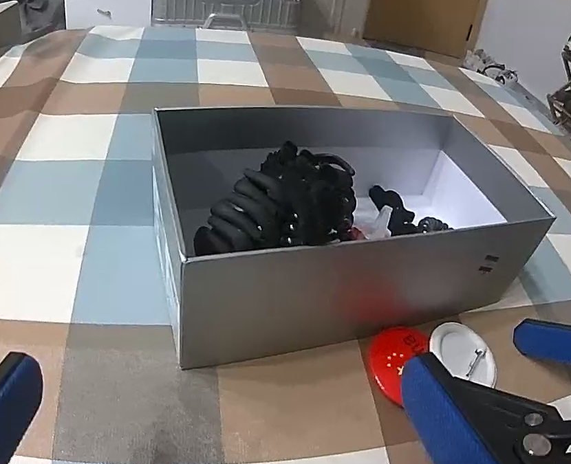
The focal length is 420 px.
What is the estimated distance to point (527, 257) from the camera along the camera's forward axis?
20.2cm

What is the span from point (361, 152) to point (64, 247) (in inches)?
6.83

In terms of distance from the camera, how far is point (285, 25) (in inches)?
50.83

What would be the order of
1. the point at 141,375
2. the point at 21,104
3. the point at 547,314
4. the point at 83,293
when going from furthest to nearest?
the point at 21,104 > the point at 547,314 > the point at 83,293 > the point at 141,375

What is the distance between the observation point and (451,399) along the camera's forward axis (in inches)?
3.49

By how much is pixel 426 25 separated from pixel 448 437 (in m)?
2.42

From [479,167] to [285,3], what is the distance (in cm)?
121.9

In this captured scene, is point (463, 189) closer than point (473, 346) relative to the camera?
No

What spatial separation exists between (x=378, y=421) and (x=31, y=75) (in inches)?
15.61

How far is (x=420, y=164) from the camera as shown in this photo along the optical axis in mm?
266

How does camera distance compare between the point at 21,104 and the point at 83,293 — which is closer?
the point at 83,293

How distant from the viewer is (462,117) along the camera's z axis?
42.5 centimetres

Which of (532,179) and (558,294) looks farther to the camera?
(532,179)

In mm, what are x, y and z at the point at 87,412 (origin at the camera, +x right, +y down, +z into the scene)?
(-74, 70, 139)

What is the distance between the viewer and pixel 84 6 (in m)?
1.30

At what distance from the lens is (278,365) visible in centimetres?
17.4

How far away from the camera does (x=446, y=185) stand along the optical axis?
26.5cm

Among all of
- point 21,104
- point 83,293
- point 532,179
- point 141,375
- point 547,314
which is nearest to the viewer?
point 141,375

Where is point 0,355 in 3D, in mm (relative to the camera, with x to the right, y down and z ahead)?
(-119, 53, 144)

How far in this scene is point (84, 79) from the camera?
0.34 metres

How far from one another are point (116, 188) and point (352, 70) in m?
0.33

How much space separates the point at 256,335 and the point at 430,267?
7.6 cm

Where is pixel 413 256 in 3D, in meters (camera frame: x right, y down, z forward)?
(0.049, 0.009, 0.157)
